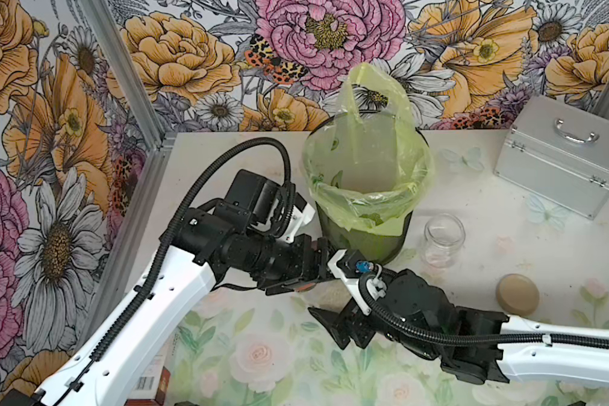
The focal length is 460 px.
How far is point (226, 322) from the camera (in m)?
0.91
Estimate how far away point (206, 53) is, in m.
1.08
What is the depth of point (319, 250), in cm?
64.8
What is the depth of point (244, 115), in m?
1.24
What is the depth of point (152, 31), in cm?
103.6
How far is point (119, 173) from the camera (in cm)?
109.9
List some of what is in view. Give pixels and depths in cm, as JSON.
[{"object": "yellow-green plastic bin bag", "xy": [368, 164], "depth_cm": 98.7}]
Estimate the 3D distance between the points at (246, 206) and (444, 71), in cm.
71.5
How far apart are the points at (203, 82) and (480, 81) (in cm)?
69.8
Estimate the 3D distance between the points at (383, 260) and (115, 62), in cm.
76.1
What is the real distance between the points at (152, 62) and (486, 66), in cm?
80.8
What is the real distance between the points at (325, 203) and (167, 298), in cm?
35.3
